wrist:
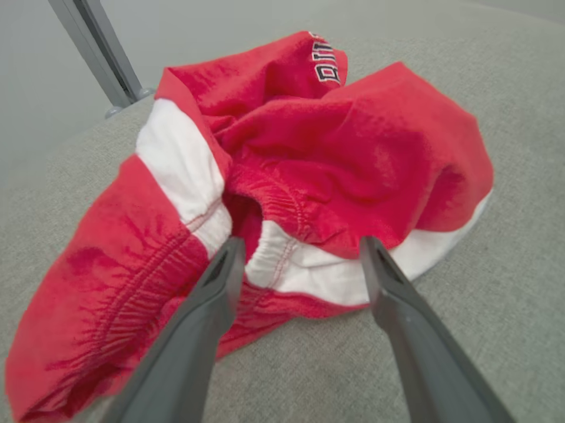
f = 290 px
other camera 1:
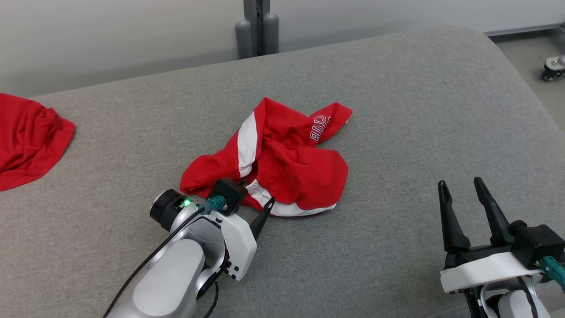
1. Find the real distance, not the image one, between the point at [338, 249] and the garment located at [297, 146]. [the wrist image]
approx 4.7 centimetres
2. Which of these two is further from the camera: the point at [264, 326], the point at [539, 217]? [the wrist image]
the point at [539, 217]
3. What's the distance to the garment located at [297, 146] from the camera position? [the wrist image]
The camera is 12.5 centimetres from the garment located at [297, 146].
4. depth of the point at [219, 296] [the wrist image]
About 8.1 centimetres from the camera.
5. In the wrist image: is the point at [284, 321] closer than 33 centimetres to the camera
yes
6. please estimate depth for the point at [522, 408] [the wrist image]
That's 11.3 centimetres.
